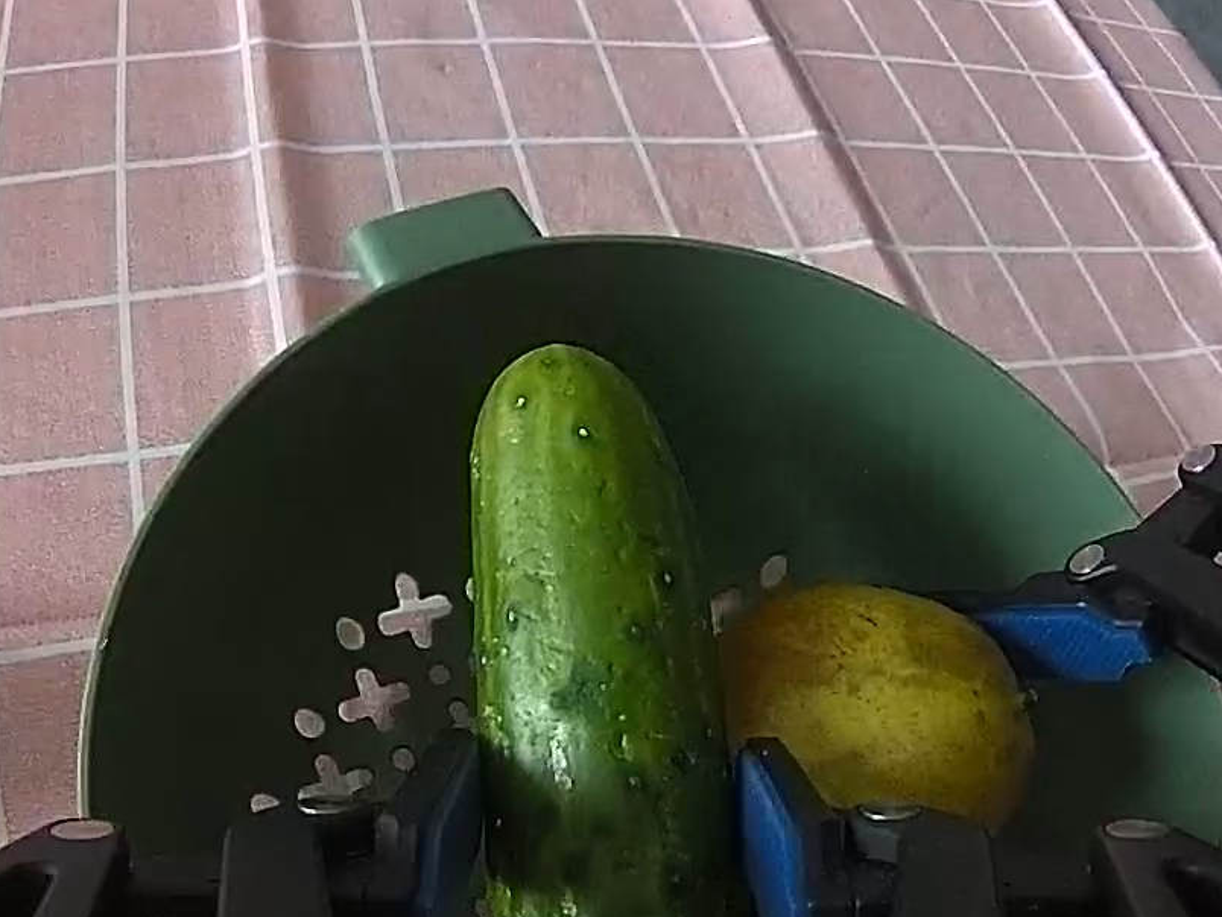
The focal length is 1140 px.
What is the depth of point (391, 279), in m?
0.19
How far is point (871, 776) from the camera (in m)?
0.17
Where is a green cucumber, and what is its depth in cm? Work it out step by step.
Pixel: (593, 692)
Edges: (477, 720), (722, 704)
Span in pixels = sqrt((722 - 477)^2 + (720 - 704)^2) = 246 px
Physical span ≈ 3.2 cm
Depth = focal length * physical span / span in pixels = 1140 * 3.2 / 246 = 14.8 cm
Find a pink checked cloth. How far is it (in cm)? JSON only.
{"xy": [157, 82], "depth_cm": 29.8}
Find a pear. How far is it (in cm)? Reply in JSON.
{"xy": [880, 692], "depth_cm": 17.1}
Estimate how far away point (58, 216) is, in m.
0.27
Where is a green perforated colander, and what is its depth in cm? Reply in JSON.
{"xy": [251, 511], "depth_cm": 17.6}
